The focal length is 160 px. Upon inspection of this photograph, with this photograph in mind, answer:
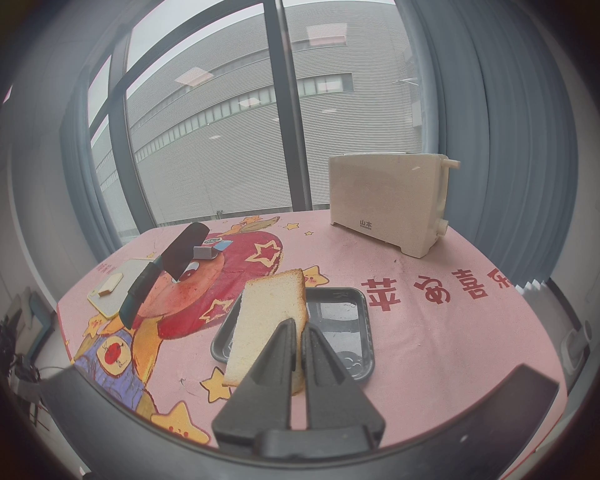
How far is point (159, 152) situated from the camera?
90.7cm

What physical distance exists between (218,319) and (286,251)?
6.64 inches

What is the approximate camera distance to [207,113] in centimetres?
74.9

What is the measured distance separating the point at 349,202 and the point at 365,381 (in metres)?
0.291

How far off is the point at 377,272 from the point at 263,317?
19.1 centimetres

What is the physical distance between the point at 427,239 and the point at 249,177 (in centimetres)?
94.0

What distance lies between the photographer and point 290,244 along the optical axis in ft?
1.100

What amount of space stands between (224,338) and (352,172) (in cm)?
32.5

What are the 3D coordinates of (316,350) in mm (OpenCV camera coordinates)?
(8, 51, 66)

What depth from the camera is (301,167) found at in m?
0.708

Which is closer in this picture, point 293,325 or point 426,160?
point 293,325

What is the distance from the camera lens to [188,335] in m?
0.164

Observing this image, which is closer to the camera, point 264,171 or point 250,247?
point 250,247

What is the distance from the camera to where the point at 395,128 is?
61.5cm

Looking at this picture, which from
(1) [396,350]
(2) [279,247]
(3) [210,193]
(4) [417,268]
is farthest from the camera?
(3) [210,193]

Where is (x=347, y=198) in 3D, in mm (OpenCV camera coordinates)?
(98, -83, 317)

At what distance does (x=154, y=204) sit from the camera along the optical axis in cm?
116.6

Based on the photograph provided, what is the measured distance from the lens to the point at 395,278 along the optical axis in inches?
8.11

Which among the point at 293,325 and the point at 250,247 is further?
the point at 250,247

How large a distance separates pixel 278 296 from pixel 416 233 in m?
0.235

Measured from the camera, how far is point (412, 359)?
111 millimetres

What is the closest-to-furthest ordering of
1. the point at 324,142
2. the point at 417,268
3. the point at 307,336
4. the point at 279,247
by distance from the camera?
the point at 307,336
the point at 417,268
the point at 279,247
the point at 324,142

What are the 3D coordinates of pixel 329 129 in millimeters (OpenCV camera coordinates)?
(147, -536, 689)
